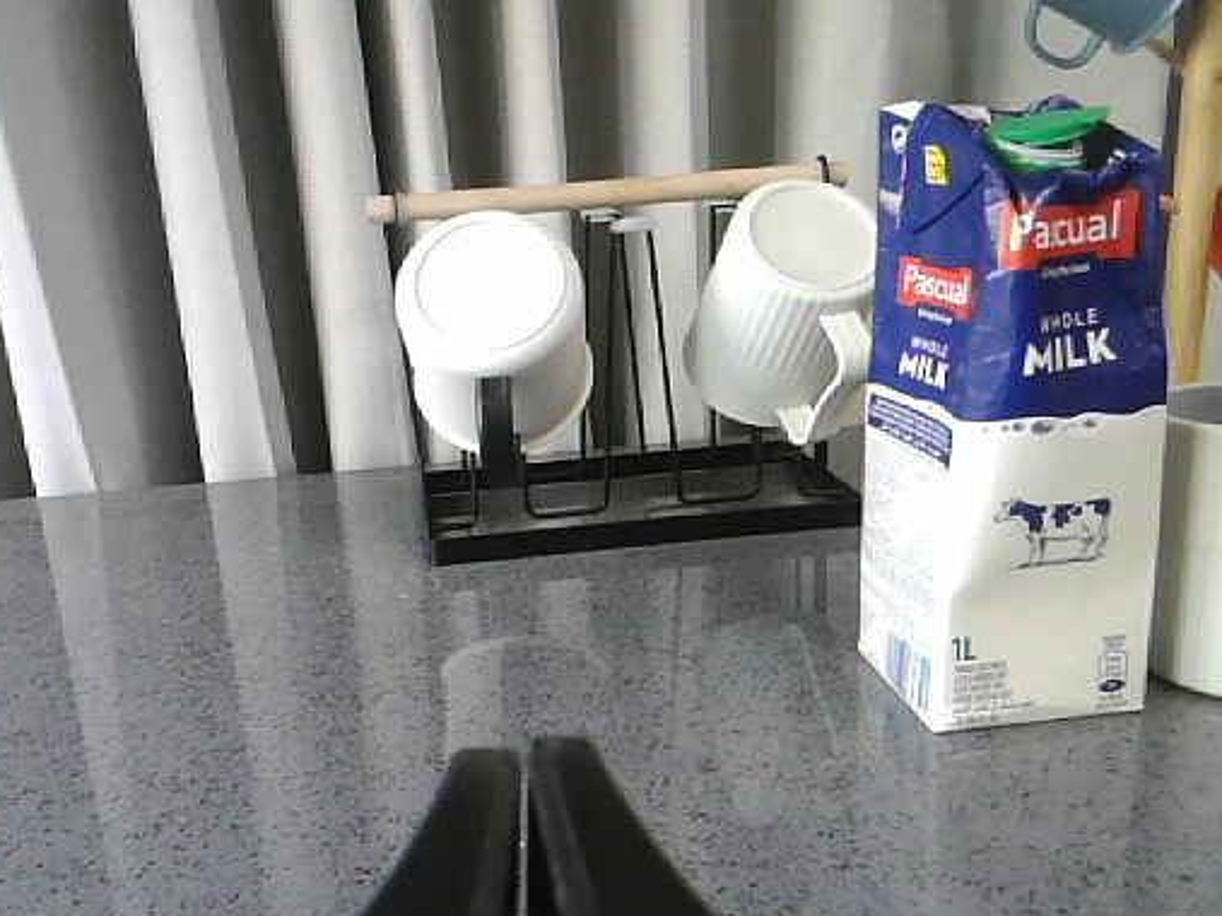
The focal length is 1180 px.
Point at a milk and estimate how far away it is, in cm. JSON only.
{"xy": [1011, 410], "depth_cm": 35.1}
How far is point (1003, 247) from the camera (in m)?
0.341
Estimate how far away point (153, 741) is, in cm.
42.7
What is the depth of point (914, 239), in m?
0.388
